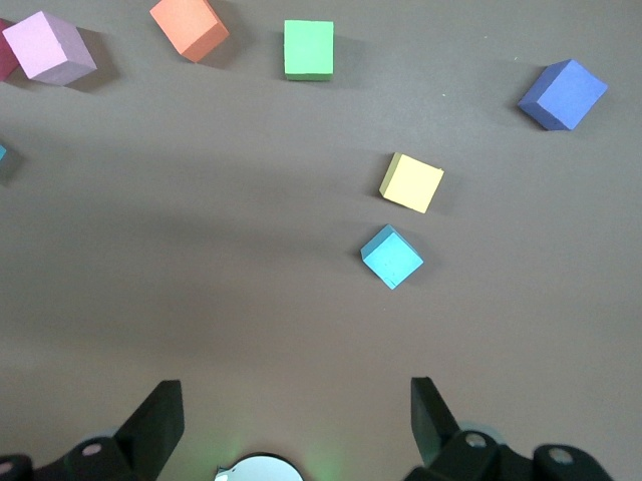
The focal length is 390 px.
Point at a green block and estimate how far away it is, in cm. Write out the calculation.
Pixel: (308, 49)
Edges: (284, 50), (332, 50)
Size in pixels = 332 − 284 = 48 px
Real size ≈ 5.9 cm
Depth = focal length × real size ÷ size in pixels = 390 × 5.9 ÷ 48 = 47.9 cm
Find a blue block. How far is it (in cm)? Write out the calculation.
Pixel: (565, 92)
Edges: (540, 77), (585, 114)
Size in pixels = √((585 − 540)² + (114 − 77)²) = 58 px
Real size ≈ 7.4 cm
Depth = focal length × real size ÷ size in pixels = 390 × 7.4 ÷ 58 = 49.8 cm
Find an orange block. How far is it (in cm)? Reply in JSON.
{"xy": [191, 22], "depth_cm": 47.0}
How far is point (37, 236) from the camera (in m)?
0.609
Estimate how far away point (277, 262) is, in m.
0.605
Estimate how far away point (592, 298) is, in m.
0.596
